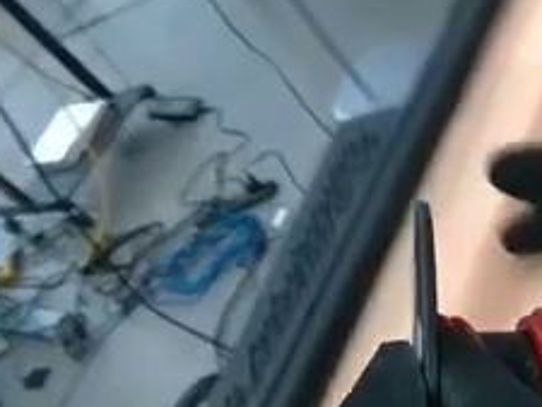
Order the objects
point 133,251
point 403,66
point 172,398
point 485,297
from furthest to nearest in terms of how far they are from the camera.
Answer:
point 133,251
point 403,66
point 172,398
point 485,297

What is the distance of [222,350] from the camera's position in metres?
1.731

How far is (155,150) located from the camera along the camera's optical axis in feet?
8.974

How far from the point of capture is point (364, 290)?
0.365 metres

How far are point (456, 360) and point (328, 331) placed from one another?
262 millimetres

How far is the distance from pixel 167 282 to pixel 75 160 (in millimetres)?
805

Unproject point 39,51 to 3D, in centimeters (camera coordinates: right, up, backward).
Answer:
(-82.4, 54.5, -295.0)

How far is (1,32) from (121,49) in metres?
1.117

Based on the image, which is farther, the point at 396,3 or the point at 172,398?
the point at 396,3

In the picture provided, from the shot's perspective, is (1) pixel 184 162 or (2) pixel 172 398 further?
(1) pixel 184 162

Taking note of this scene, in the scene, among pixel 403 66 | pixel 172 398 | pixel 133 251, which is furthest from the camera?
pixel 133 251

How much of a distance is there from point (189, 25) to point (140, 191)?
3.612 feet

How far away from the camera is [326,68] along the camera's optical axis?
231.9 cm

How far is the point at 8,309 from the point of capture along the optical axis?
2542 mm

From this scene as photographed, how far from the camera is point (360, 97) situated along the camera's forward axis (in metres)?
2.014

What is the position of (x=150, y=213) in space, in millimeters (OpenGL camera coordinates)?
(-357, -32, -2425)

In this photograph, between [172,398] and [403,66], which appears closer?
[172,398]

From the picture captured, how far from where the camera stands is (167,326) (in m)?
1.940

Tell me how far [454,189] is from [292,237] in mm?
419

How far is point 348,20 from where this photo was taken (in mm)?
2439

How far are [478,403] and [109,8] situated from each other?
14.142 feet

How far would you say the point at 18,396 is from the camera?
2.205m

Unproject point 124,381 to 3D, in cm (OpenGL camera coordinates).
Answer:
(-34.7, -42.9, -190.6)
